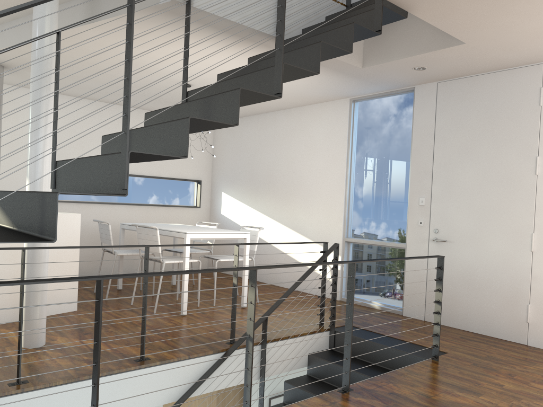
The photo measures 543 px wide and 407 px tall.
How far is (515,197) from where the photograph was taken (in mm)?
3749

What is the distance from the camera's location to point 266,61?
2679 mm

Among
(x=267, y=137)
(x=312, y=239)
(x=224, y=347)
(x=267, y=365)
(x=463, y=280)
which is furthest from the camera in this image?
(x=267, y=137)

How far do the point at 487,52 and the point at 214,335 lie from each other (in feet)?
9.57

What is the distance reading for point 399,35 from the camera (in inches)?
147

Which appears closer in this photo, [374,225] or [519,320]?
[519,320]

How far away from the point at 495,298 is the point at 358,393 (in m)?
1.92

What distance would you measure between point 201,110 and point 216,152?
4.73m

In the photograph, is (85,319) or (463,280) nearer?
(85,319)

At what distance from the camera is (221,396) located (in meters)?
4.27

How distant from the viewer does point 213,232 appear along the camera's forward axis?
4236 mm

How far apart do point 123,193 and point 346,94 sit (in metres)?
3.65

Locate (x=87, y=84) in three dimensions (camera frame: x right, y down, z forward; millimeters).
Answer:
(-1971, -1409, 5042)

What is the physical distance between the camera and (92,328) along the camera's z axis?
355cm

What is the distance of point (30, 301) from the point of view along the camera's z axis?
301 cm

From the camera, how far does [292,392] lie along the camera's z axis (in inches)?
138

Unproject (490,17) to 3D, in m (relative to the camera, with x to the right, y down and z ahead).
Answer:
(1.34, -1.21, 2.87)

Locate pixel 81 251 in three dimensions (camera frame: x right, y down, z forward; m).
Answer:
(-2.35, 0.45, 5.84)

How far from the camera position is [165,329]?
3.60 m

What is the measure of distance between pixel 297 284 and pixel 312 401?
125 cm

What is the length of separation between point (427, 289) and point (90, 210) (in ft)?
13.4

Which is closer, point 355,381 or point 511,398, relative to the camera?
point 511,398

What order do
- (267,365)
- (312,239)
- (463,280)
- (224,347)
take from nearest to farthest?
(224,347) → (267,365) → (463,280) → (312,239)
